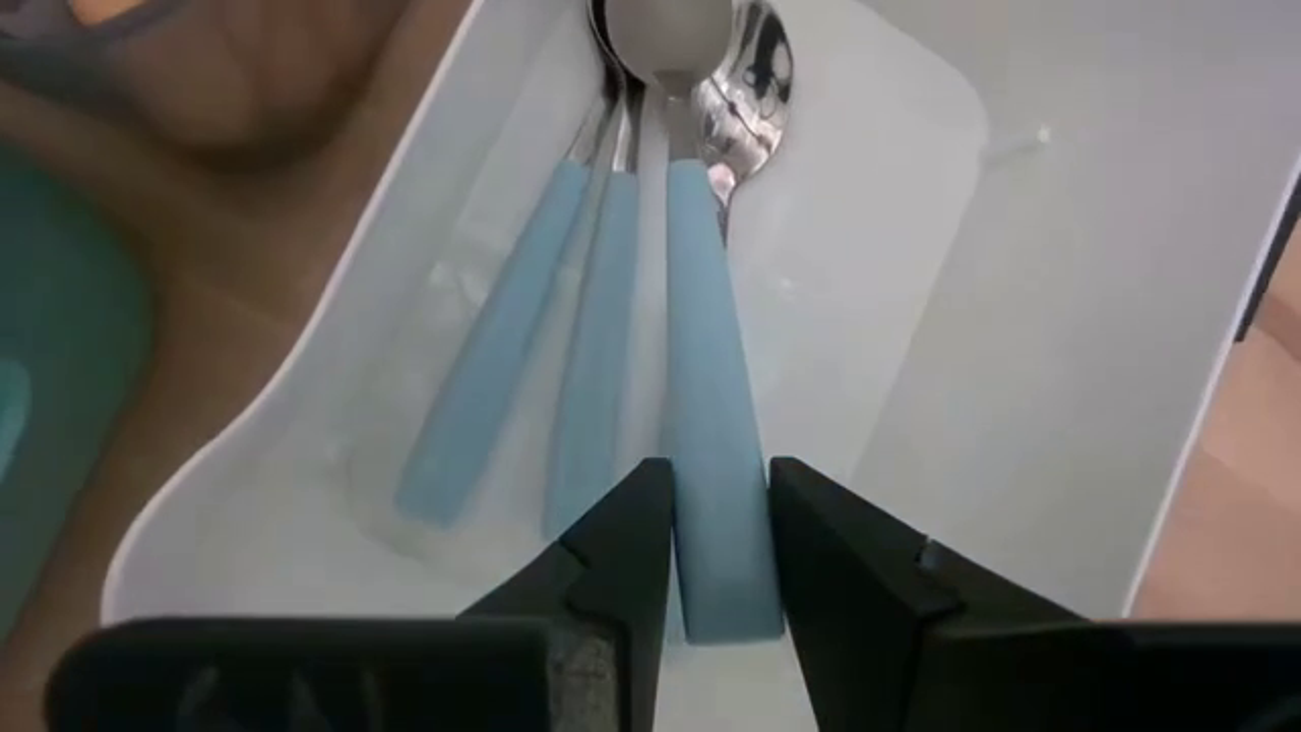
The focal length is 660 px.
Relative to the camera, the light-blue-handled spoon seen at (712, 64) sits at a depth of fifteen centimetres.
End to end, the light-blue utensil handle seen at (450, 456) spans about nine centimetres.
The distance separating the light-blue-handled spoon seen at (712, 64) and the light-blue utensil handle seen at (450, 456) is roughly eleven centimetres.
